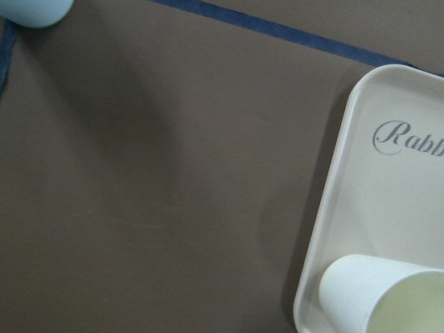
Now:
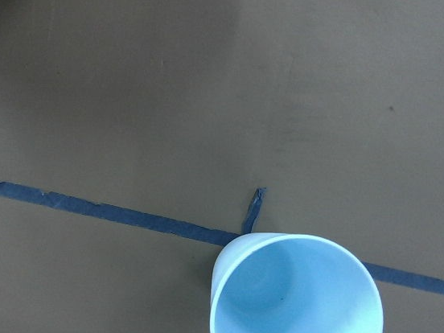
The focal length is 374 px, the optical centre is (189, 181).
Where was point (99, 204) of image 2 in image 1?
out of view
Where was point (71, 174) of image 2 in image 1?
out of view
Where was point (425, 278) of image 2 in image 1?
[203, 3]
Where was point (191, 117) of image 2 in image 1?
out of view
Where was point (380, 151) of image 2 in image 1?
out of view
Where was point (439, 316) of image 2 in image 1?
[215, 40]
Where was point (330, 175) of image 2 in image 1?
out of view
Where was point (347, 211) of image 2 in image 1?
out of view
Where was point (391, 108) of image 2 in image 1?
out of view
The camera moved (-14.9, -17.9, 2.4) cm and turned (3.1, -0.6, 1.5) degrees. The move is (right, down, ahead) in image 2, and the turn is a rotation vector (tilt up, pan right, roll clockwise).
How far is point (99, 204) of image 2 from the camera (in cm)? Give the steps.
Match in image 1: out of view, so can't triangulate
Depth ≈ 24.0 cm
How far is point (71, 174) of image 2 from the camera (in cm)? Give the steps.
Match in image 1: out of view, so can't triangulate
Depth ≈ 23.9 cm
